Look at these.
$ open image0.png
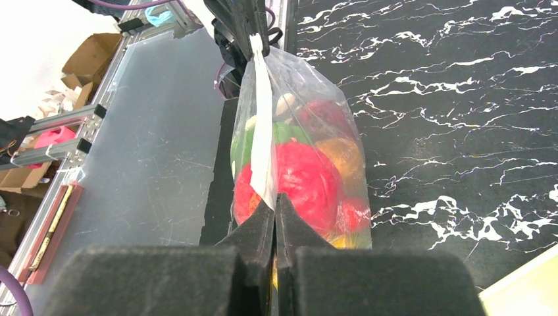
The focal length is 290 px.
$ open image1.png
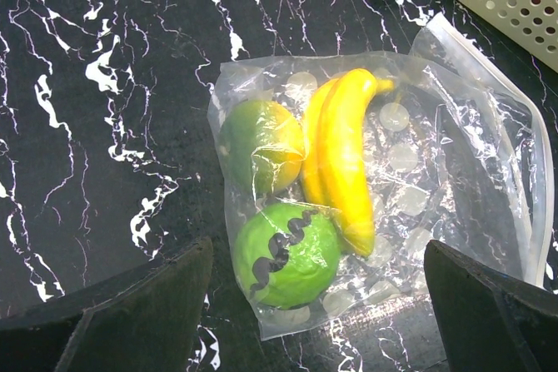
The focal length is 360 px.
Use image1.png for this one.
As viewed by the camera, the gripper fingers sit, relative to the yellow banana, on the left.
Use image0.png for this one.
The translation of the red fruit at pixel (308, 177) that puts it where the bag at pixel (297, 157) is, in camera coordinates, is 7 mm to the left, 12 mm up and 5 mm forward.
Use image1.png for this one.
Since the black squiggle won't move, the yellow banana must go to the left in the image to meet it.
